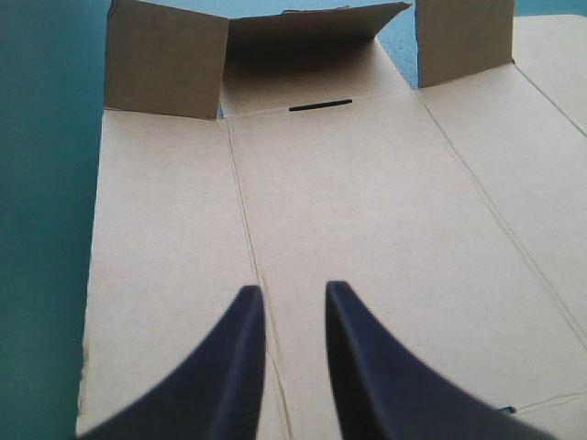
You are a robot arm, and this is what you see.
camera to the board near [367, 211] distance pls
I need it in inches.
Close to 13.3 in.
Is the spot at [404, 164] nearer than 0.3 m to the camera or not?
Nope
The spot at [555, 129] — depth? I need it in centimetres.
It's 39.5 cm away.
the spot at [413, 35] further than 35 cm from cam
Yep
